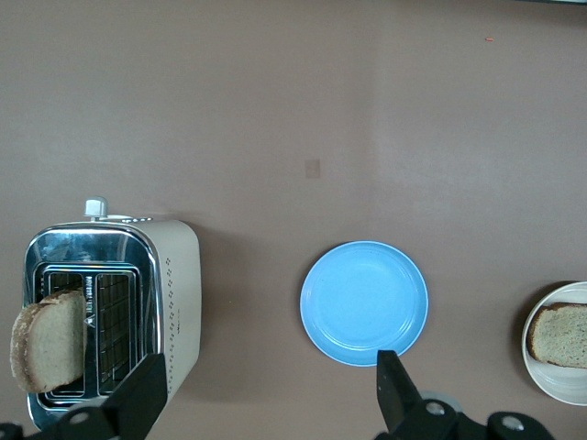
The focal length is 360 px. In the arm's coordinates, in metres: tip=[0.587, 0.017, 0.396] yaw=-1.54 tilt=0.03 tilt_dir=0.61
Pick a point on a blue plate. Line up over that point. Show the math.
Blue plate: at (363, 302)
Going straight down, the gripper lands at: (294, 245)
Offset right in the picture: about 0.109 m
Offset up in the picture: about -0.093 m
Picture right, in the arm's axes = (cos(yaw), sin(yaw)) = (cos(-1.54), sin(-1.54)) = (0.031, -1.000)
Picture up, in the arm's axes = (-sin(yaw), cos(yaw)) = (1.000, 0.031)
Move = offset right * picture right + offset up * picture up = 0.109 * (0.031, -1.000) + (-0.093) * (1.000, 0.031) = (-0.090, -0.112) m
New position = tip + move = (0.587, 0.017) + (-0.090, -0.112) = (0.497, -0.095) m
Distance to move = sqrt((-0.090)^2 + (-0.112)^2) = 0.144 m
Already lined up (within 0.02 m)? 0.144 >= 0.02, so no
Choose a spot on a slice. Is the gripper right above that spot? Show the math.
Slice: at (48, 344)
Going straight down, the gripper lands at: (294, 245)
Offset right in the picture: about -0.255 m
Offset up in the picture: about -0.073 m
Picture right, in the arm's axes = (cos(yaw), sin(yaw)) = (cos(-1.54), sin(-1.54)) = (0.031, -1.000)
Picture up, in the arm's axes = (-sin(yaw), cos(yaw)) = (1.000, 0.031)
Move = offset right * picture right + offset up * picture up = -0.255 * (0.031, -1.000) + (-0.073) * (1.000, 0.031) = (-0.081, 0.253) m
New position = tip + move = (0.587, 0.017) + (-0.081, 0.253) = (0.506, 0.270) m
Distance to move = sqrt((-0.081)^2 + 0.253^2) = 0.266 m
Lined up (within 0.02 m)? 0.266 >= 0.02, so no
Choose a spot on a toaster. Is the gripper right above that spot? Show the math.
Toaster: at (133, 266)
Going straight down, the gripper lands at: (294, 245)
Offset right in the picture: about -0.173 m
Offset up in the picture: about 0.004 m
Picture right, in the arm's axes = (cos(yaw), sin(yaw)) = (cos(-1.54), sin(-1.54)) = (0.031, -1.000)
Picture up, in the arm's axes = (-sin(yaw), cos(yaw)) = (1.000, 0.031)
Move = offset right * picture right + offset up * picture up = -0.173 * (0.031, -1.000) + 0.004 * (1.000, 0.031) = (-0.001, 0.173) m
New position = tip + move = (0.587, 0.017) + (-0.001, 0.173) = (0.586, 0.190) m
Distance to move = sqrt((-0.001)^2 + 0.173^2) = 0.173 m
Lined up (within 0.02 m)? 0.173 >= 0.02, so no
